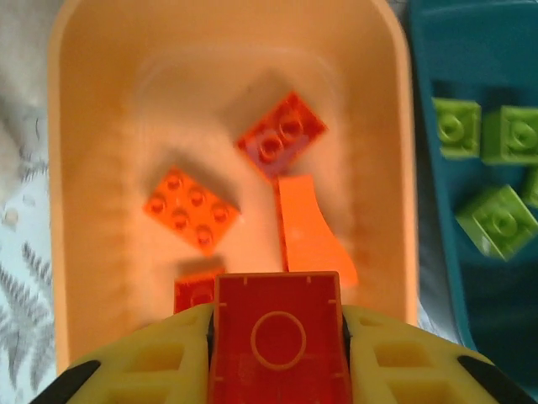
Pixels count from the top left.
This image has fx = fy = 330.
Which way would a fan aimed from the light green lego near (458, 117) at the orange brick near (181, 205) push the air, left or right as seen by the camera?
A. left
B. right
A.

To hold on to the light green lego near (458, 117) with a single half-width crop, which side should I cut away, right or left?
A. left
B. right
A.

If the picture were mirrored top-to-bottom, would the orange brick near (181, 205) then sit nearer the top edge than the light green lego near (458, 117)?
A. yes
B. no
A.

